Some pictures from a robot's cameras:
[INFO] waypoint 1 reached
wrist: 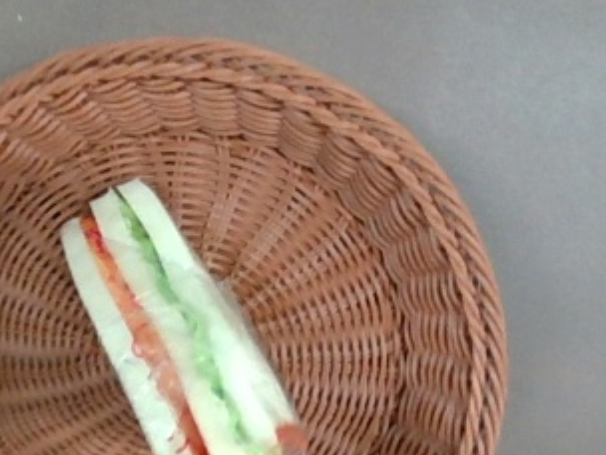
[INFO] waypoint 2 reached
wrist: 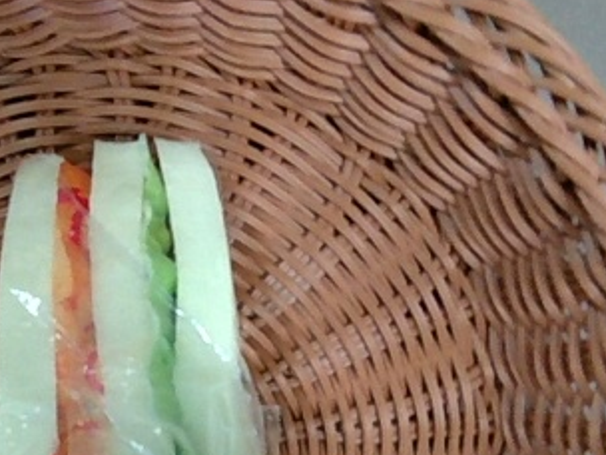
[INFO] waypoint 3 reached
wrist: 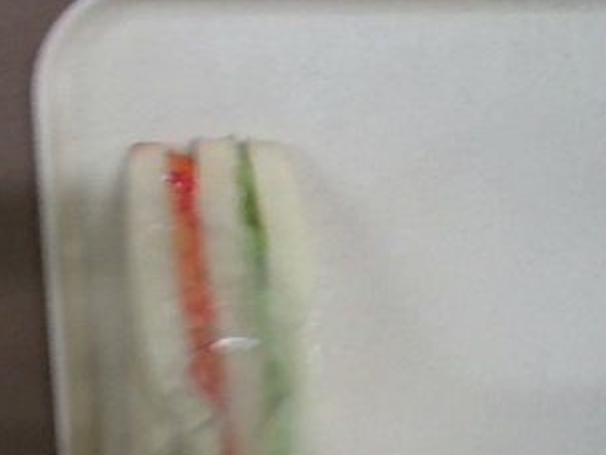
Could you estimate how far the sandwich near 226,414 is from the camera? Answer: 6.9in
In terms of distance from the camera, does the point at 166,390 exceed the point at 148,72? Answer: no
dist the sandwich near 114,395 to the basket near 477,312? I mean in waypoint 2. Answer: 4.3in
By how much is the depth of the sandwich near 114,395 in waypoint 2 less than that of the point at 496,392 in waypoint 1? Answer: 7.8in
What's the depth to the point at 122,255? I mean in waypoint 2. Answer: 6.1in
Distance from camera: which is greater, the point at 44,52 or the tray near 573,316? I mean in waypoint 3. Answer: the tray near 573,316
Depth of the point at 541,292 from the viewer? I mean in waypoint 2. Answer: 7.6in
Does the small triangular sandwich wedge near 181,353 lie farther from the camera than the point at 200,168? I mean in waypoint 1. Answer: no
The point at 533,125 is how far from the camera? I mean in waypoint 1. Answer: 15.1in
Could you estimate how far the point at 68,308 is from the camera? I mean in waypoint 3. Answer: 9.8in
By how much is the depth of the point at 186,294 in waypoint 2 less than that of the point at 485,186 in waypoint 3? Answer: 4.3in
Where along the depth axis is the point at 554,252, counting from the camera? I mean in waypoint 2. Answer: 7.3in
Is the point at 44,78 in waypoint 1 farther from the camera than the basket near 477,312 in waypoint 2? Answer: yes
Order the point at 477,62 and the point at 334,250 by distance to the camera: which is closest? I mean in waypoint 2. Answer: the point at 477,62
